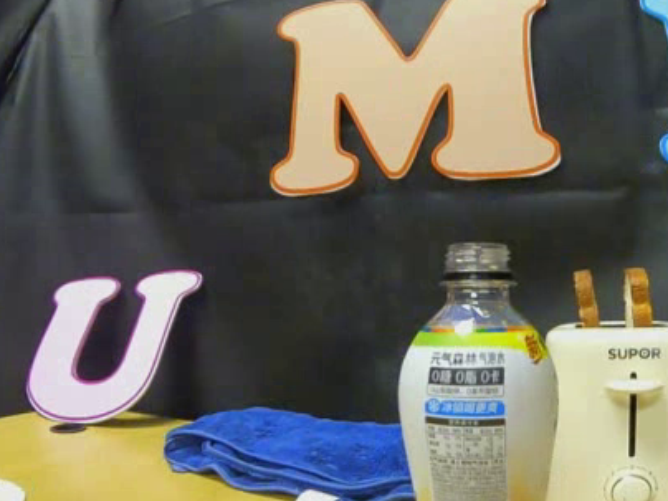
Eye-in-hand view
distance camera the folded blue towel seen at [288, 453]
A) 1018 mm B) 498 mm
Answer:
B)
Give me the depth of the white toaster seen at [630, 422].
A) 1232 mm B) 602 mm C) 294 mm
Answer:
C)
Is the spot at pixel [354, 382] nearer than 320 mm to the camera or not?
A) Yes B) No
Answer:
B)
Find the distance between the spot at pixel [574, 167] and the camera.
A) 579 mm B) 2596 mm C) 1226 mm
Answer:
A)
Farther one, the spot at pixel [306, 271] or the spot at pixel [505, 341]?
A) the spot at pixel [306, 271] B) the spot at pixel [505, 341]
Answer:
A)
